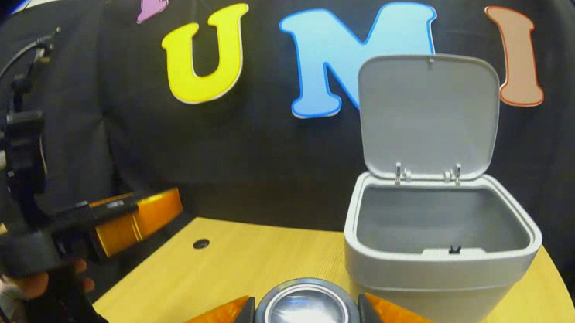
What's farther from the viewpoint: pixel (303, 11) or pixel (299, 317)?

pixel (303, 11)

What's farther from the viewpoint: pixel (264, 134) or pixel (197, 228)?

pixel (197, 228)

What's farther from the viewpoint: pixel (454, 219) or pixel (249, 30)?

pixel (249, 30)

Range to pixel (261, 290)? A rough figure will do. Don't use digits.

forty-seven centimetres

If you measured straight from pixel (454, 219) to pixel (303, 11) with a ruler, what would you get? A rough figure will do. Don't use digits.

fifty-seven centimetres

